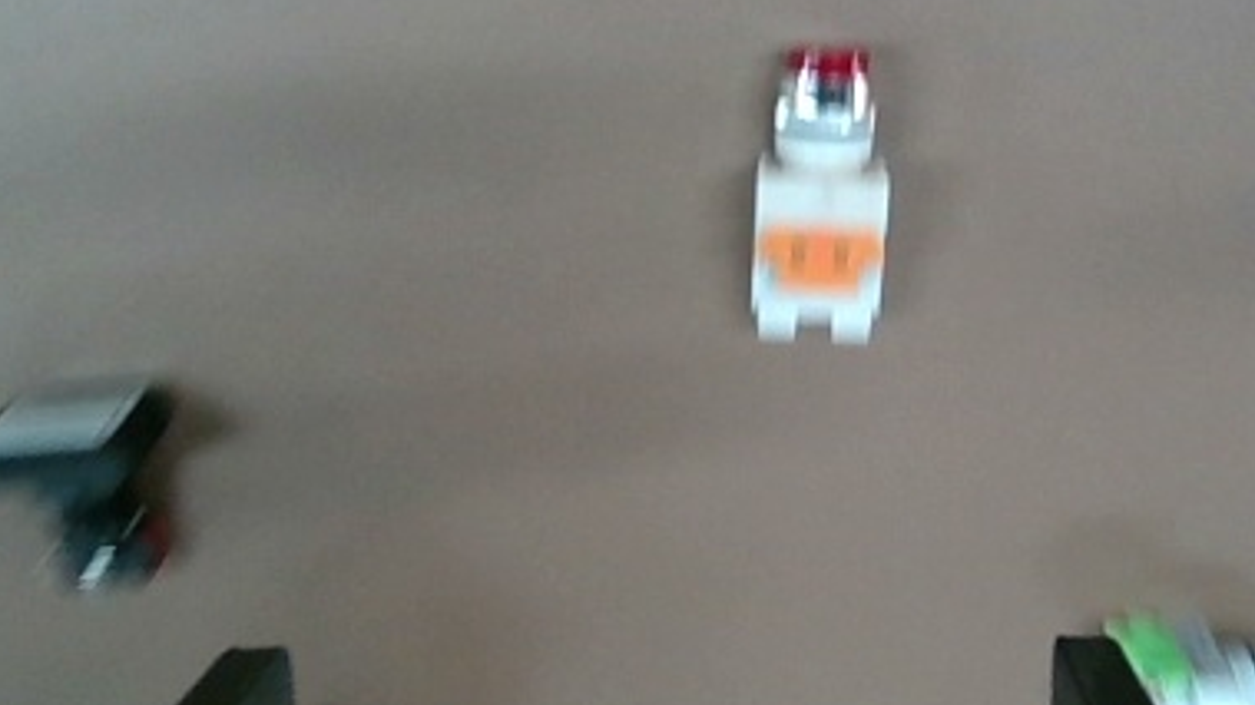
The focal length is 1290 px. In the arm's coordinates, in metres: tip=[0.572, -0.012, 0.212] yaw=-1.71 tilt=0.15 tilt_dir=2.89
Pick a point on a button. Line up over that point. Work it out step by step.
Button: pixel (819, 223)
Going straight down, the gripper lands at: (740, 213)
Offset right in the image ≈ 0.023 m
Offset up in the image ≈ 0.004 m
Image right, in the arm's axes = (cos(yaw), sin(yaw)) = (cos(-1.71), sin(-1.71)) = (-0.139, -0.990)
Image up, in the arm's axes = (-sin(yaw), cos(yaw)) = (0.990, -0.139)
Move = offset right × image right + offset up × image up = 0.023 × (-0.139, -0.990) + 0.004 × (0.990, -0.139) = (0.001, -0.023) m
New position = tip + move = (0.572, -0.012) + (0.001, -0.023) = (0.573, -0.035) m
Length of the move = √(0.001² + (-0.023)²) = 0.023 m
Already lined up (within 0.02 m)? 0.023 ≥ 0.02, so no
